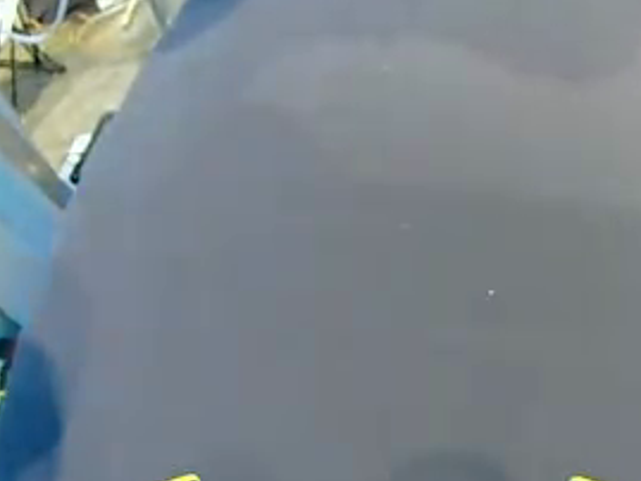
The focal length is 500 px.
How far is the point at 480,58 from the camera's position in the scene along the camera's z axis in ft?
1.06

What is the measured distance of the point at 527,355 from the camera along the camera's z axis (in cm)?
21.9

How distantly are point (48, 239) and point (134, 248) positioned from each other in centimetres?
43.4

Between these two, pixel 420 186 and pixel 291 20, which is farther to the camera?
pixel 291 20

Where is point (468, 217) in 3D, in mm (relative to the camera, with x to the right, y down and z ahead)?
(79, -13, 264)

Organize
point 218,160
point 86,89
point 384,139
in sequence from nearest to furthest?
point 384,139, point 218,160, point 86,89

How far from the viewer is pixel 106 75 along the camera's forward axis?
72.75 inches

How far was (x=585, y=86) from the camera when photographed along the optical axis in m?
0.29

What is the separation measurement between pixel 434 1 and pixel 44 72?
2.32 m

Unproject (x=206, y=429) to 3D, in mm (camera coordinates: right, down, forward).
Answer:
(-61, 96, 242)

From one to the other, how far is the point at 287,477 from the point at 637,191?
0.25m

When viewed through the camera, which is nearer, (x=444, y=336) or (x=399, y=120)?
(x=444, y=336)

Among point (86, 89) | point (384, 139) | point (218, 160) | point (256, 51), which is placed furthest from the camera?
point (86, 89)

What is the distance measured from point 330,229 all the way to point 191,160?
121 mm

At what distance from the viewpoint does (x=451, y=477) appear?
0.20 metres

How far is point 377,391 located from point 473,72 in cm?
22.0

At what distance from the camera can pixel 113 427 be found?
25.6 centimetres

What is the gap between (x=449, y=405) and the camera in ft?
0.71

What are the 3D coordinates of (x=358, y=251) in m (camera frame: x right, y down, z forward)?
(0.020, 0.006, 0.270)

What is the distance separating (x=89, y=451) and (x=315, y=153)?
0.23m

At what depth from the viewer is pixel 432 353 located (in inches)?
9.14

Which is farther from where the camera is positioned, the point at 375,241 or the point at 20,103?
the point at 20,103

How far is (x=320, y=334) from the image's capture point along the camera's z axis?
9.91 inches
